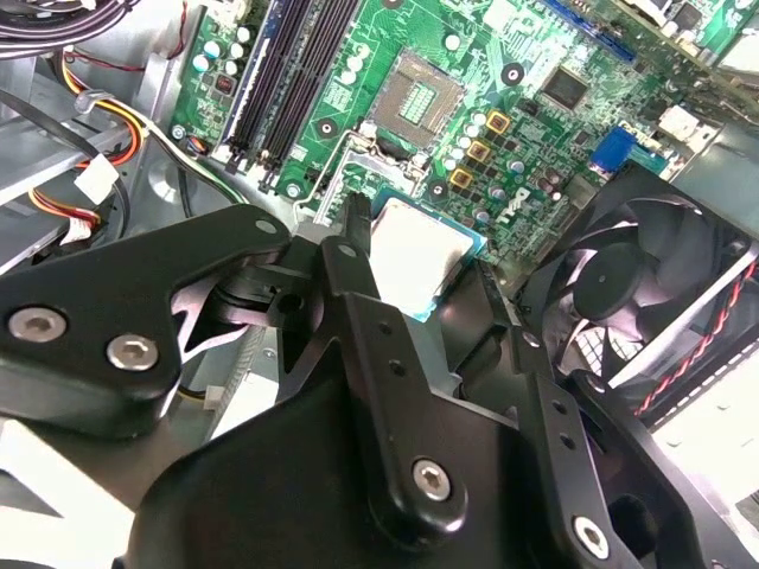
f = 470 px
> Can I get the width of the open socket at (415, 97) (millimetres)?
About 40 mm
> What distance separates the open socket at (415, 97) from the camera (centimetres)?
About 26 cm
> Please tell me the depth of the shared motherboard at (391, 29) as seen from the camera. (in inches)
About 10 in
